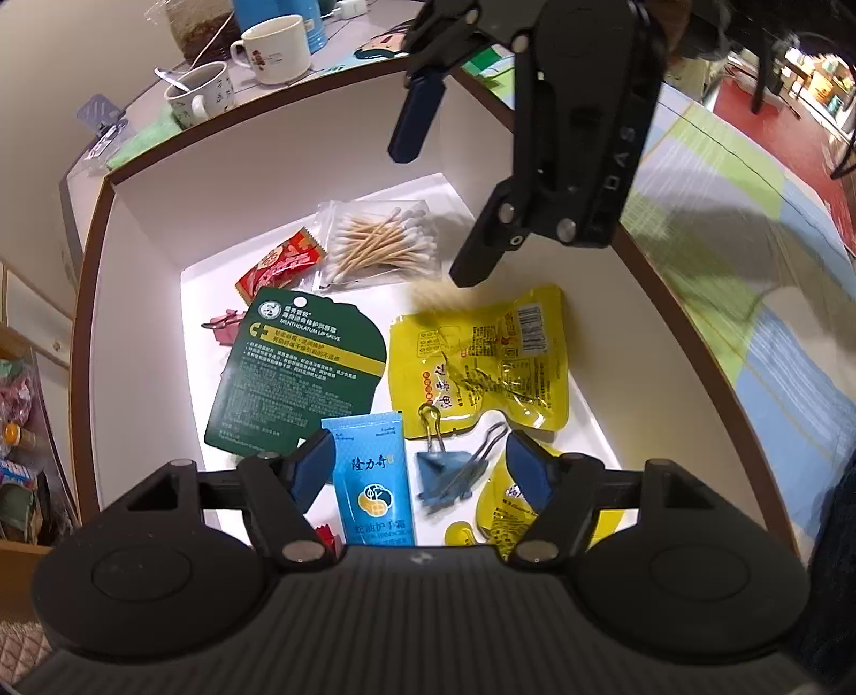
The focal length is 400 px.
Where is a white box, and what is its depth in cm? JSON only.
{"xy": [139, 299], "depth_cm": 21.2}
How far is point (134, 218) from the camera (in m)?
0.222
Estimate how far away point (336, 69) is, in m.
0.350
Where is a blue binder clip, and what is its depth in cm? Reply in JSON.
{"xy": [441, 472], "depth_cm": 21.4}
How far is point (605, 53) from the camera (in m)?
0.082
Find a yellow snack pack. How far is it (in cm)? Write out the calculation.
Position in the image: (481, 358)
Edge pixels: (388, 365), (568, 358)
Size in the image = √((568 - 388)² + (365 - 358)²) = 180 px
True size ≈ 10.7 cm
Distance from the camera = focal length · true size / size in the image = 400 · 10.7 / 180 = 23.8 cm
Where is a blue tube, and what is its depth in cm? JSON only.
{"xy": [374, 481], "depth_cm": 20.5}
